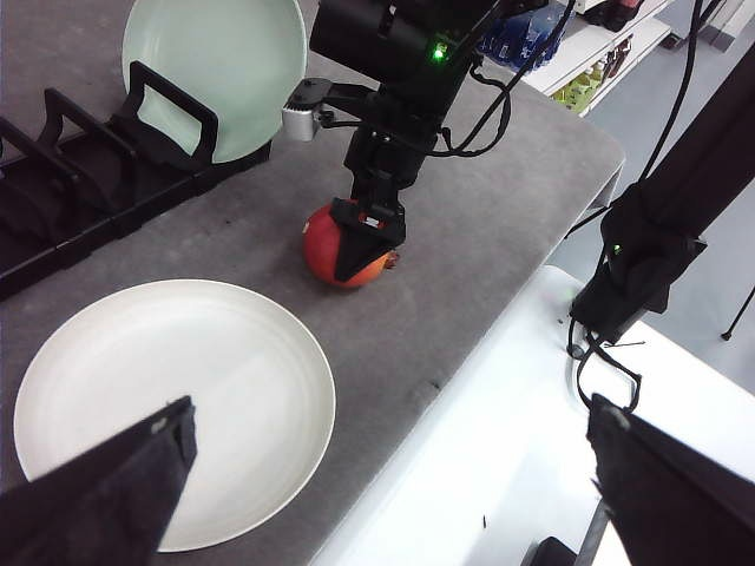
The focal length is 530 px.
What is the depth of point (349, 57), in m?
0.352
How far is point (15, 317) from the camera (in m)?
0.394
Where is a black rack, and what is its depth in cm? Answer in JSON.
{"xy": [77, 193], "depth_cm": 40.5}
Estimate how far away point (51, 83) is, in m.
0.571
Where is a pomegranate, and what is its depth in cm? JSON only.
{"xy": [321, 229], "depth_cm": 46.6}
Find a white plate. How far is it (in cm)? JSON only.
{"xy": [156, 342], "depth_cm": 40.7}
